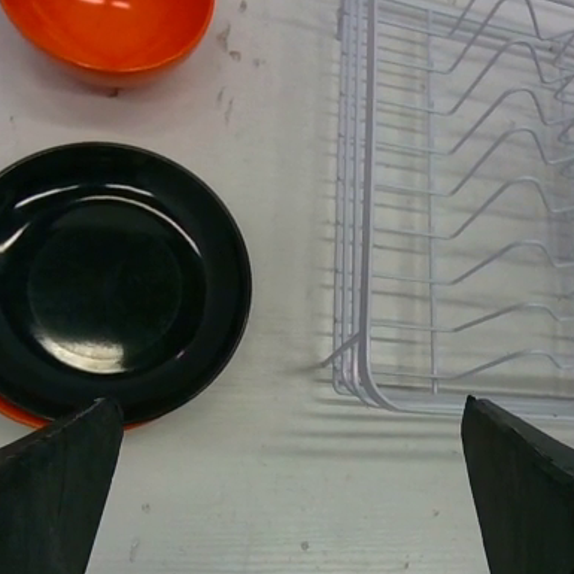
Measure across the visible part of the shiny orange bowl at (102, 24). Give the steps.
True span ≈ 9.0 cm
Edge pixels: (23, 35), (203, 35)
Span in pixels = 203 − 23 = 180 px
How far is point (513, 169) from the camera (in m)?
0.424
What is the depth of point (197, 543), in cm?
32.0
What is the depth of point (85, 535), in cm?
12.6
